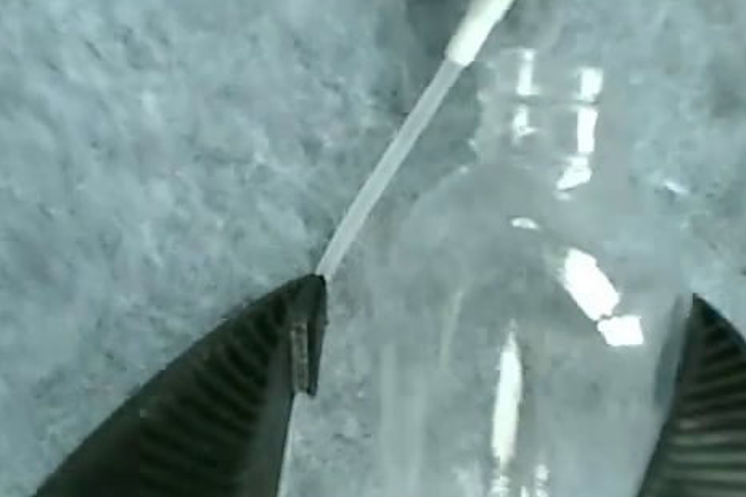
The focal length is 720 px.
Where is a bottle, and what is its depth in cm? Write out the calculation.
Location: (529, 304)
Edges: (373, 299), (687, 299)
Span in the image = 687 - 373 = 314 px
Actual span ≈ 5.4 cm
Distance from the camera = focal length × actual span / span in the image = 720 × 5.4 / 314 = 12.4 cm
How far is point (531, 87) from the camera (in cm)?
11.6
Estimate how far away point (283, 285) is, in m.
0.124
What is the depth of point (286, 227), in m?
0.122
